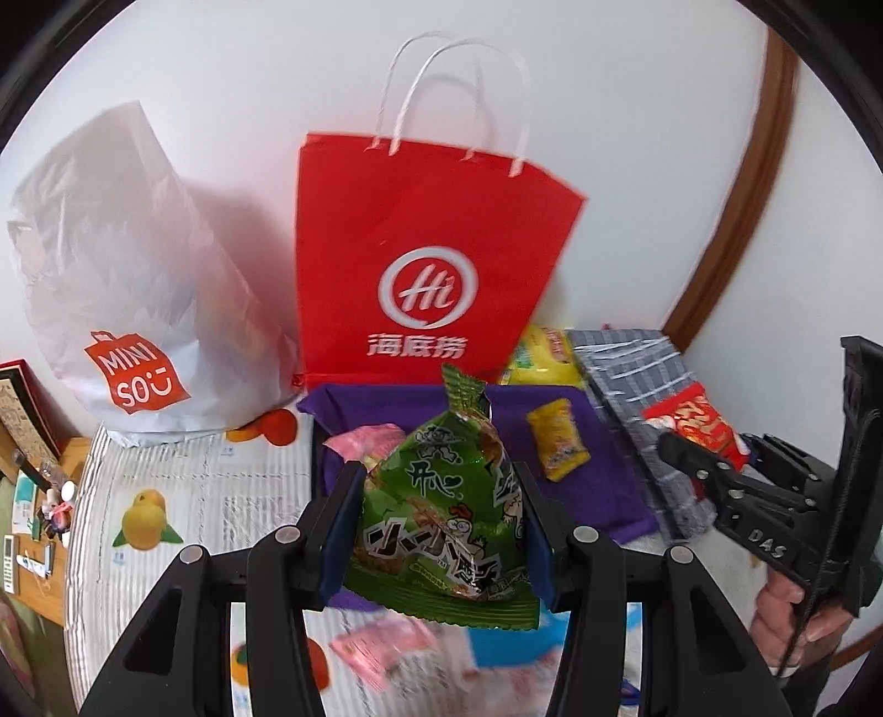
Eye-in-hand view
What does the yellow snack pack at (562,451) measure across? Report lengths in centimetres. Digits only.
4.8
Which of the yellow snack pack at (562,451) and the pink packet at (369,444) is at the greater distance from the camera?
yellow snack pack
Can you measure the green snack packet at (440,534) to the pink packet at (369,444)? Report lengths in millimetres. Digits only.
198
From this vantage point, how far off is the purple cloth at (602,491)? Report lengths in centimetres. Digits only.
33.9
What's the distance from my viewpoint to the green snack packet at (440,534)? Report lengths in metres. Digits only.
0.086
